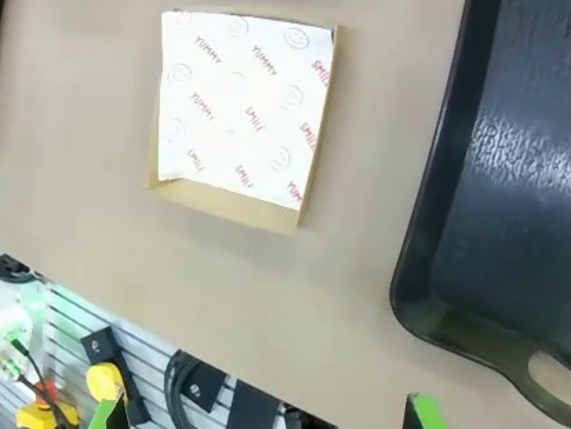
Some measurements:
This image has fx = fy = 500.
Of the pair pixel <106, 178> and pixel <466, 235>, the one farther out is pixel <106, 178>.
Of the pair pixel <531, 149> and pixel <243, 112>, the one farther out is pixel <243, 112>.
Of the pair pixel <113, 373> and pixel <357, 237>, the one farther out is pixel <113, 373>.
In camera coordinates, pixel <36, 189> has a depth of 48.2 cm.
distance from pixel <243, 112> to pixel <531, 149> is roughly 20.3 cm
